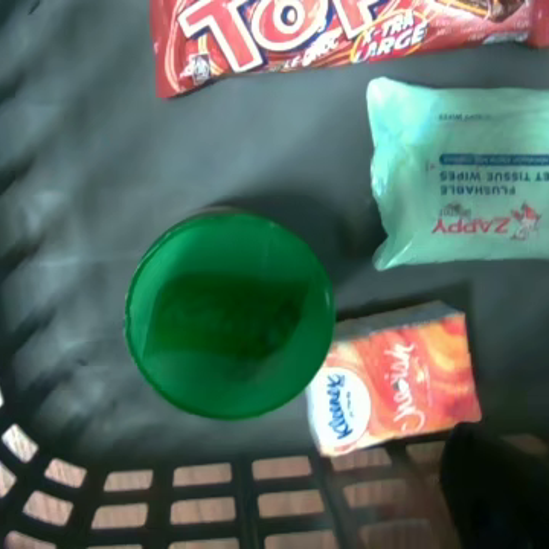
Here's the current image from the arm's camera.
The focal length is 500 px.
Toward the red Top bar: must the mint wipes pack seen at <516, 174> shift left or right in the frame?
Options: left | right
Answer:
left
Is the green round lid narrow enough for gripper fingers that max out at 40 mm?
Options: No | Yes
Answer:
No
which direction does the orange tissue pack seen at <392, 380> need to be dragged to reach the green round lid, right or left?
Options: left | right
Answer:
left
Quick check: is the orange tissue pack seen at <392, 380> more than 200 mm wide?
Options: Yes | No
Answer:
No
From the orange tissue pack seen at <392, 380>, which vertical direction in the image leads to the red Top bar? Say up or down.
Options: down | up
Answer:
up
